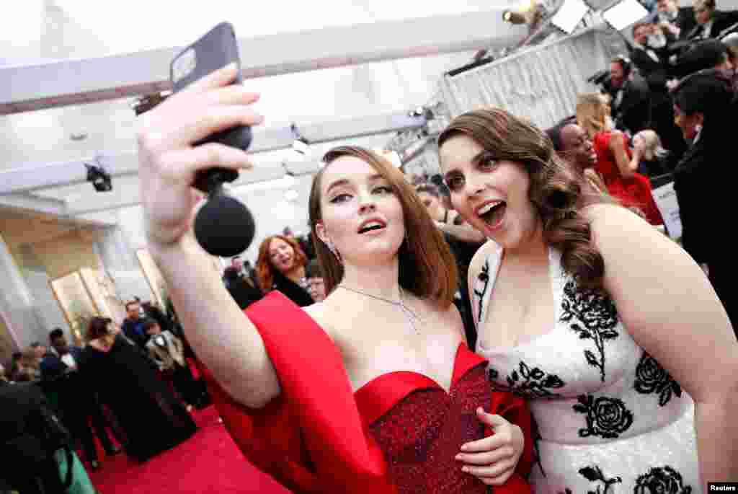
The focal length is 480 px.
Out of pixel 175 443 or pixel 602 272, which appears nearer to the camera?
pixel 602 272

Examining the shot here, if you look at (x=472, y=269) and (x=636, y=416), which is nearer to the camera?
(x=636, y=416)

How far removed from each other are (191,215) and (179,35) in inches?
262

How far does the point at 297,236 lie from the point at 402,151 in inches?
174

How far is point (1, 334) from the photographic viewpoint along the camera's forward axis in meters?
8.38

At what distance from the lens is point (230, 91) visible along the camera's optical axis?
1.96 ft

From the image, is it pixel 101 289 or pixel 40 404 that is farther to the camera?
pixel 101 289

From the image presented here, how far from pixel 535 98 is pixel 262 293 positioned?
6.43m

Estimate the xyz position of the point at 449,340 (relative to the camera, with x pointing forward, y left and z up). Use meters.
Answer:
(1.19, -0.20, -0.23)

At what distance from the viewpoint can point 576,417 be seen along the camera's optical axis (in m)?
1.20

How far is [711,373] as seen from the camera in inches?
40.7

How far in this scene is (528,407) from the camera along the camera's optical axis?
1.31 m

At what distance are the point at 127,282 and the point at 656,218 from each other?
44.8 feet

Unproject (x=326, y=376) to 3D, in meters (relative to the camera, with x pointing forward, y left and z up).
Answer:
(0.86, 0.08, -0.23)

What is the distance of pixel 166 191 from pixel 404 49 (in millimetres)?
6643

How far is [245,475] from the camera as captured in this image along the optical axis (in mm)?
3777

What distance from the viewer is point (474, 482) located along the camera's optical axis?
1032 millimetres

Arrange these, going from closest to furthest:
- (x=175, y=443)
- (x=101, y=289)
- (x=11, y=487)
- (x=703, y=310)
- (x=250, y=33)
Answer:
(x=703, y=310)
(x=11, y=487)
(x=175, y=443)
(x=250, y=33)
(x=101, y=289)

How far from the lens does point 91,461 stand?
5633 millimetres

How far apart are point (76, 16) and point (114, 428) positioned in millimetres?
4595

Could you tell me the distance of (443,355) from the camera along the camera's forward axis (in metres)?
1.14

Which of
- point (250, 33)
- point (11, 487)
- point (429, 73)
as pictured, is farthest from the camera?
point (429, 73)

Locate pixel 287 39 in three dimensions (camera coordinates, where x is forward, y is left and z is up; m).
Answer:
(6.02, 1.01, 2.59)
